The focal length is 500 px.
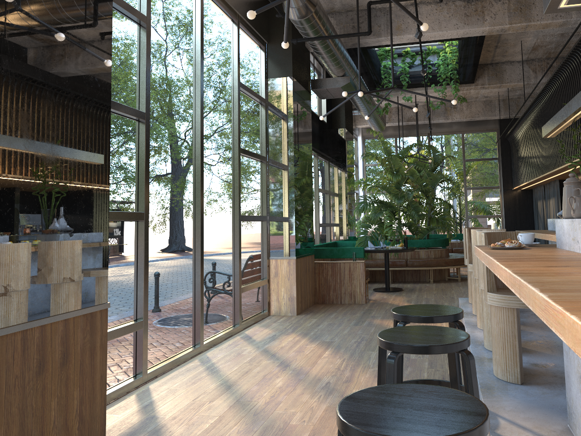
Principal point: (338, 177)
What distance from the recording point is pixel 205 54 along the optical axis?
5369 mm

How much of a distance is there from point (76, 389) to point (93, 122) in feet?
4.83

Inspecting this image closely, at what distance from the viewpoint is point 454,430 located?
122cm

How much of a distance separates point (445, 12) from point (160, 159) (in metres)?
4.90

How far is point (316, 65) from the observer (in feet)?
32.6

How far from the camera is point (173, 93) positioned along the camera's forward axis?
4.68 meters

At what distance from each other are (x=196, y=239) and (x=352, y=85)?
161 inches

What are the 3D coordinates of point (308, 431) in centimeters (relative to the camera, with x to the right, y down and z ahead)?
(-17, 149, 295)

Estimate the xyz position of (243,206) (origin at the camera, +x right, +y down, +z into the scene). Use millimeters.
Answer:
(-1175, 362, 6243)

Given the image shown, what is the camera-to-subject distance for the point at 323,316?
6629 mm

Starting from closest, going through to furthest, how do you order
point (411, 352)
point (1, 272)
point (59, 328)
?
point (411, 352)
point (1, 272)
point (59, 328)

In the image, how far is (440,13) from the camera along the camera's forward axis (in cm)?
745

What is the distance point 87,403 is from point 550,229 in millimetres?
5750

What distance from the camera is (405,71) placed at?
10304 millimetres

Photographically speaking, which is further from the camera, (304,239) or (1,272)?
(304,239)

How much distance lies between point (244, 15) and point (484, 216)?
33.0 ft

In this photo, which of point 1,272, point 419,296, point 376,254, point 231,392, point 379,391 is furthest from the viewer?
point 376,254

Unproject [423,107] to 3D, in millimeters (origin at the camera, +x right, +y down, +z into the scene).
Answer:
(2365, -1968, 14034)

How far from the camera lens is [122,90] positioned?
3.93 metres

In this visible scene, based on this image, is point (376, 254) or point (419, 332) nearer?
point (419, 332)

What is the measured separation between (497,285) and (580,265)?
82.2 inches

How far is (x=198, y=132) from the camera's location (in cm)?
507
